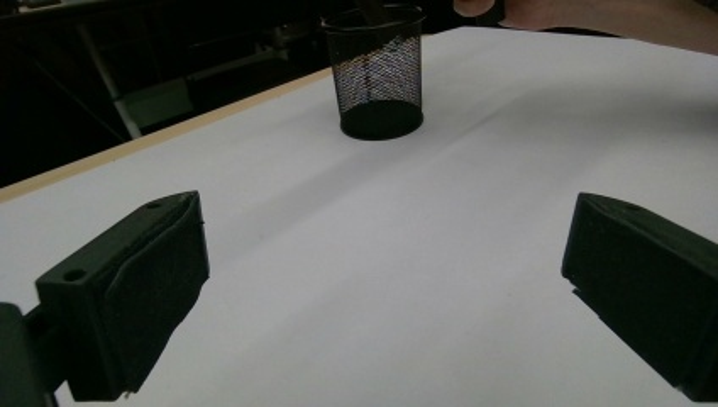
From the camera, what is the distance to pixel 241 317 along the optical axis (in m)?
0.198

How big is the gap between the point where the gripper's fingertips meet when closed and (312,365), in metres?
0.095

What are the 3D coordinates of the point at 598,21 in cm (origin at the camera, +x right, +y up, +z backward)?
(19.3, 14.7, -29.3)

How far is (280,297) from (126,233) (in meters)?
0.145

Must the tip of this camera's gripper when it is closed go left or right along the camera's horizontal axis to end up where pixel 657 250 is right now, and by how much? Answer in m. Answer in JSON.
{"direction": "right", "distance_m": 0.045}

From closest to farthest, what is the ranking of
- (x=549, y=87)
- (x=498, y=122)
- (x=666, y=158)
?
1. (x=666, y=158)
2. (x=498, y=122)
3. (x=549, y=87)

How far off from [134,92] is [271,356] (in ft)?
5.297

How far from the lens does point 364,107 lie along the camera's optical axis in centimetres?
33.3

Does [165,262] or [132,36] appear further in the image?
[132,36]

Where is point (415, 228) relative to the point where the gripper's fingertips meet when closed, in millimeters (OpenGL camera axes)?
(27, -8, -128)

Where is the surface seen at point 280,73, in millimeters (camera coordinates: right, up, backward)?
(-291, 479, -1351)

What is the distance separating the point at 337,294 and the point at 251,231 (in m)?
0.088

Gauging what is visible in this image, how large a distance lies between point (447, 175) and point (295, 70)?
121.1 centimetres

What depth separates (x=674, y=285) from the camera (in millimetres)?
65

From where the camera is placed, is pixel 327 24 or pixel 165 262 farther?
pixel 327 24

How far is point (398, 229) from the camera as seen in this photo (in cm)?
24.2

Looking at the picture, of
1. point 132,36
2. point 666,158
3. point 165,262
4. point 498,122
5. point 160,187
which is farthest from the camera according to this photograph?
point 132,36

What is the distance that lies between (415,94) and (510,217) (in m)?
0.155

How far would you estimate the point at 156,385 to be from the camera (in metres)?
0.171

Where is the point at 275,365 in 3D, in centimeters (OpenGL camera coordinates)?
(-4.0, -7.6, -17.3)

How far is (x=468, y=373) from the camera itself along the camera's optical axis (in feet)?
0.526

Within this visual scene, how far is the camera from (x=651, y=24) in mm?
282

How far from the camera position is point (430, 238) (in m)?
0.232

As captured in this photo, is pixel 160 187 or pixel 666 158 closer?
pixel 666 158

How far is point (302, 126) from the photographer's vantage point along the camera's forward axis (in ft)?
1.292

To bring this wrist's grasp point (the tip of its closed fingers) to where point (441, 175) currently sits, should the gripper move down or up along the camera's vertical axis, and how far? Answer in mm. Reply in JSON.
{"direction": "up", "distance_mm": 30}

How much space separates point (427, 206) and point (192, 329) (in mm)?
165
